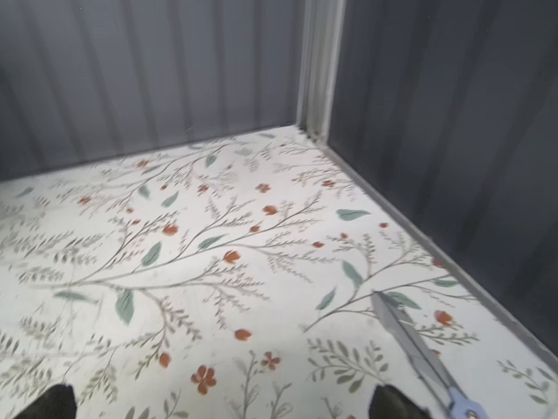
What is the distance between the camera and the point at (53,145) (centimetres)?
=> roughly 40.2 cm
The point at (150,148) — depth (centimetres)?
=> roughly 43.0 cm
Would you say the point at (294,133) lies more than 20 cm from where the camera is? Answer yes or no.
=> yes
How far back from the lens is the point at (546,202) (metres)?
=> roughly 0.259 m
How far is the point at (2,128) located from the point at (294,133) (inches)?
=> roughly 16.0 in
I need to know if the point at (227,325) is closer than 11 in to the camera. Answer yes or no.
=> yes
